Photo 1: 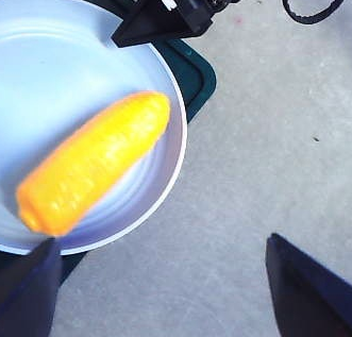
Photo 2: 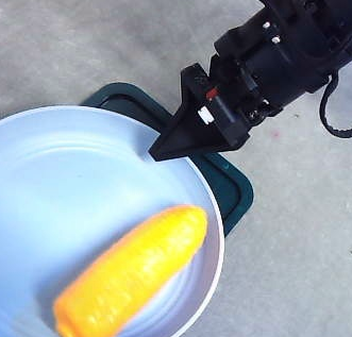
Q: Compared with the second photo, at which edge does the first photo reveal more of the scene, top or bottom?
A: Bottom.
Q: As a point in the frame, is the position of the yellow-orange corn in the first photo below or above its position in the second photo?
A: Above.
